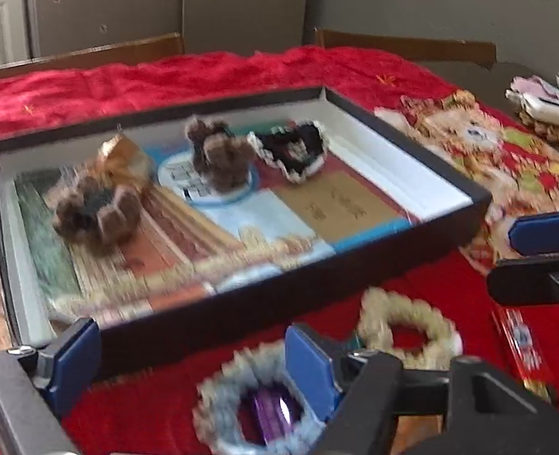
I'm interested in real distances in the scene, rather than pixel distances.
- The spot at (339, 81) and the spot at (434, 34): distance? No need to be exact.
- 32 inches
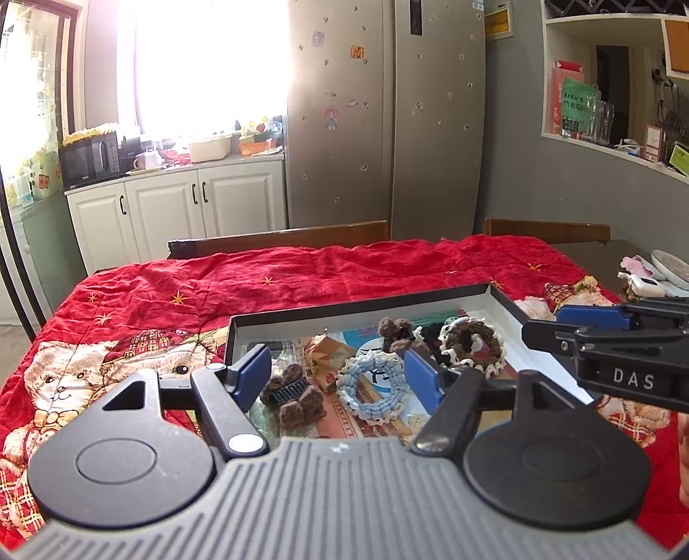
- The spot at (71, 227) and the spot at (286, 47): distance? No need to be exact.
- 67 inches
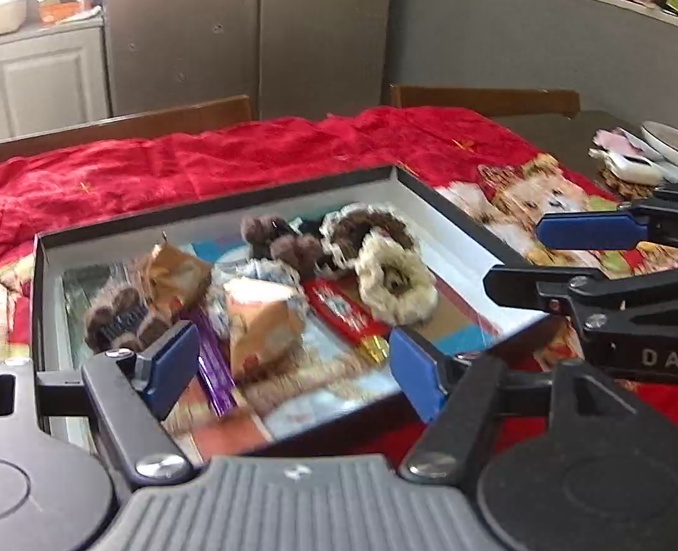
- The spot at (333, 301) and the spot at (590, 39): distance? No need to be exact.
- 40 inches
